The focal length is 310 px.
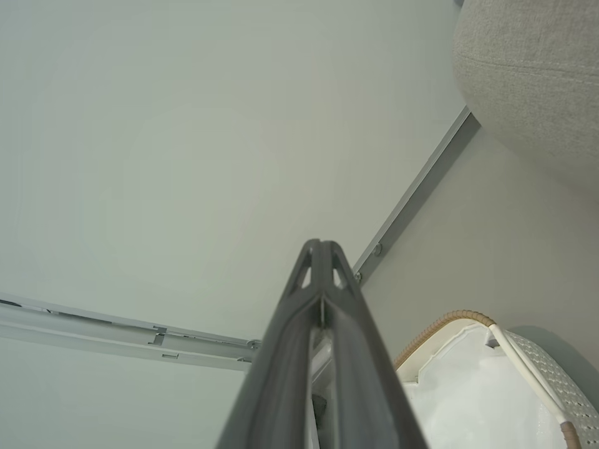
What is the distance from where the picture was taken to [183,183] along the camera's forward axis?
2.038 feet

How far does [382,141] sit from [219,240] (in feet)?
1.374

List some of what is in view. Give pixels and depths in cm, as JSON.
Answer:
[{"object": "basket", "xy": [541, 381], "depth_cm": 28.7}]

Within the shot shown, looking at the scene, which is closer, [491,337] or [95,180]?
[491,337]

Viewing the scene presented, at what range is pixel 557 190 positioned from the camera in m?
0.461

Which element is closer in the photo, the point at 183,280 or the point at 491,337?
the point at 491,337

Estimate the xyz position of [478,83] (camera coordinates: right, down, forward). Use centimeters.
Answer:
(16.9, -13.3, 27.7)

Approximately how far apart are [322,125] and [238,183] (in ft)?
0.680

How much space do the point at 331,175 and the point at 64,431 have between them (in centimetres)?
69.5

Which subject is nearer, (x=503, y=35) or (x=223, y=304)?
(x=503, y=35)

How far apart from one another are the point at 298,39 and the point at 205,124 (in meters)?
0.220

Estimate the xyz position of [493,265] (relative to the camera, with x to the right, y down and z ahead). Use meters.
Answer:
(0.345, 0.074, 0.525)

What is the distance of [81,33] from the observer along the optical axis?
464 mm

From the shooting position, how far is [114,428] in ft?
1.895

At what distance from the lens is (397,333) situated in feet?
2.271

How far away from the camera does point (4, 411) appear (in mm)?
528

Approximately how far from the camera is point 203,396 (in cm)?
69.8

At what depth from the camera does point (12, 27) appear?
0.444 meters
